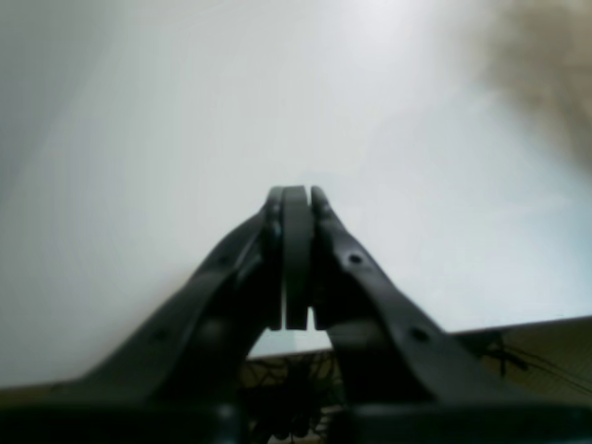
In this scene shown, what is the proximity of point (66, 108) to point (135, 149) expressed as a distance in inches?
2.66

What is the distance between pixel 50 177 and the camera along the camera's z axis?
8.23 inches

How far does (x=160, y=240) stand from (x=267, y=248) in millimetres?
116

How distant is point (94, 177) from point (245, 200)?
9.9 cm

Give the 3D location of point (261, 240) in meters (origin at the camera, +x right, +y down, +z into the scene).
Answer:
(-0.010, 0.005, 0.093)

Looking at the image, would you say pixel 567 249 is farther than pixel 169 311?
Yes

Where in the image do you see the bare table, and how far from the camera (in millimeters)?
(139, 124), 222 millimeters

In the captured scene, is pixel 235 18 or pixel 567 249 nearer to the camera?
pixel 567 249

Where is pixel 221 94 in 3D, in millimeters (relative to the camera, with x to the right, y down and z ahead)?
(-50, -86, 226)

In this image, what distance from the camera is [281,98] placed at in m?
0.219

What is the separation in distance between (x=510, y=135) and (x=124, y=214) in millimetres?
229

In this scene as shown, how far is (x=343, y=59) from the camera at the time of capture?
22.5 cm

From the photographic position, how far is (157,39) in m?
0.253

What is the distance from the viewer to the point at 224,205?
193mm

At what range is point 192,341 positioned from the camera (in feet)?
0.206

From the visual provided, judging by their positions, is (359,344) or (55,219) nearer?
(359,344)

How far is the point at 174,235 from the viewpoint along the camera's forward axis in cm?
18.8

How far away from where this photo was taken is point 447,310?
0.160 meters
